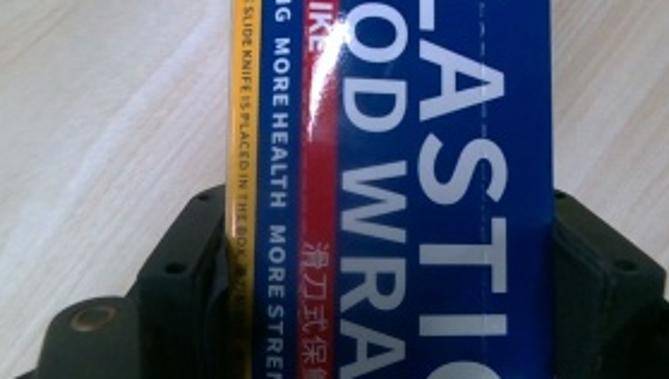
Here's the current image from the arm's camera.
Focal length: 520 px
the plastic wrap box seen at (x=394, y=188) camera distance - 85 mm.
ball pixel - No ball in this image.
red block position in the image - Not visible.
